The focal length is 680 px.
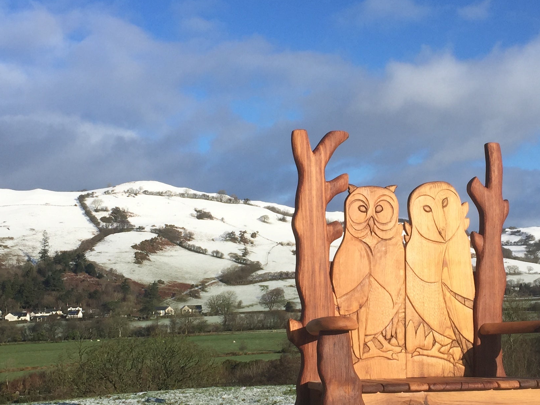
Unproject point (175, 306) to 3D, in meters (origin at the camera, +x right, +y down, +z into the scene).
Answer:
(-7.62, 8.62, 56.73)

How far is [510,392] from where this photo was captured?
4970 mm

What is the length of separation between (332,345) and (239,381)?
80.5ft

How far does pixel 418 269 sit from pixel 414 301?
0.28 meters

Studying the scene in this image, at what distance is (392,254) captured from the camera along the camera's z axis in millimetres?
5789

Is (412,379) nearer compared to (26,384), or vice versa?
(412,379)

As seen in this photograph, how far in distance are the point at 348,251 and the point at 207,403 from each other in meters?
6.61

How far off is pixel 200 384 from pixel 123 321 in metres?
17.8

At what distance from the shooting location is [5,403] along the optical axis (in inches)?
621

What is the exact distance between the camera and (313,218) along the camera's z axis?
559 centimetres

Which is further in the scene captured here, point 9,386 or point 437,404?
point 9,386

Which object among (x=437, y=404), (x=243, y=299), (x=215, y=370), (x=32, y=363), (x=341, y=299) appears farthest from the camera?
(x=243, y=299)

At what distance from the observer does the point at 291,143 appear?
5.73 metres

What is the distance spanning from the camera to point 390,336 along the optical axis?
5.62 m

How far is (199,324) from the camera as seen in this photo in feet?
143

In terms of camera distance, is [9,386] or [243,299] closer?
[9,386]

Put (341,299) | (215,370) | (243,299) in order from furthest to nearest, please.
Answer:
(243,299), (215,370), (341,299)

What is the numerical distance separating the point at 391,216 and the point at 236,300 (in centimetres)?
5303

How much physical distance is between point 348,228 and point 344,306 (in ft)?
2.21

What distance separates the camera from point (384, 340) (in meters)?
5.61

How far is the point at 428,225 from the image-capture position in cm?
589

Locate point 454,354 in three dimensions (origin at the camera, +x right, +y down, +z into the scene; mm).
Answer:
(1588, 1305, 5704)

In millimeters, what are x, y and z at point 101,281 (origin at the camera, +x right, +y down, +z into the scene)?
(-18249, 8792, 76516)
